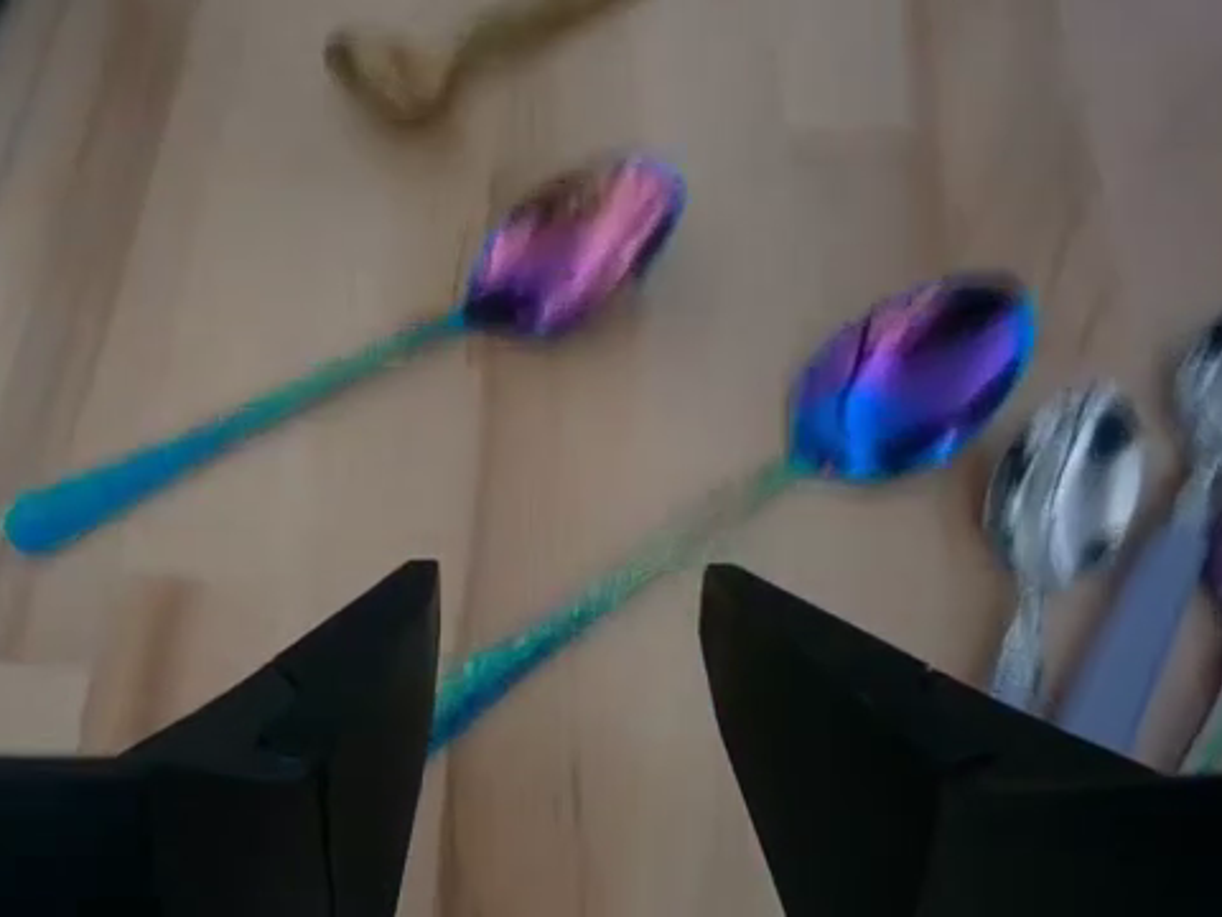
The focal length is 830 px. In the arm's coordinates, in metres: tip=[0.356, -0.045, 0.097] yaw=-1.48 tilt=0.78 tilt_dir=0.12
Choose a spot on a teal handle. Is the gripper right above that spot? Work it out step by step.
Teal handle: at (566, 612)
Going straight down, the gripper lands at: (564, 716)
Gap right in the picture ~ 0.000 m
Gap up in the picture ~ 0.025 m
Picture right, in the arm's axes = (cos(yaw), sin(yaw)) = (cos(-1.48), sin(-1.48)) = (0.091, -0.996)
Picture up, in the arm's axes = (-sin(yaw), cos(yaw)) = (0.996, 0.091)
Move = gap right * picture right + gap up * picture up = 0.000 * (0.091, -0.996) + 0.025 * (0.996, 0.091) = (0.025, 0.002) m
Target = tip + move = (0.356, -0.045) + (0.025, 0.002) = (0.381, -0.043) m
Length of the move = sqrt(0.025**2 + 0.002**2) = 0.025 m
Lined up (within 0.02 m)? 0.025 >= 0.02, so no
